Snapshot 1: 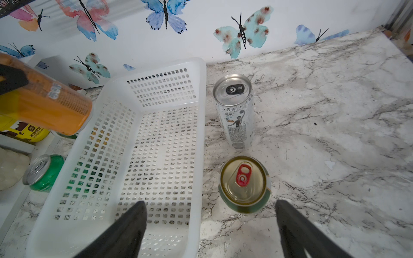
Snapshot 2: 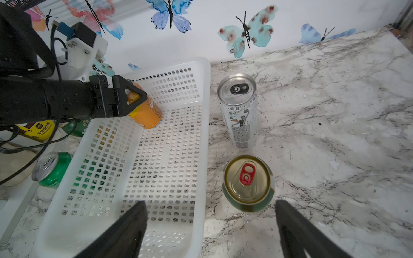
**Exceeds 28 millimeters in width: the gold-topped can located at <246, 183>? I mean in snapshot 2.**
yes

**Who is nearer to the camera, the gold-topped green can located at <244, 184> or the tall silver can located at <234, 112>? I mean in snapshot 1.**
the gold-topped green can

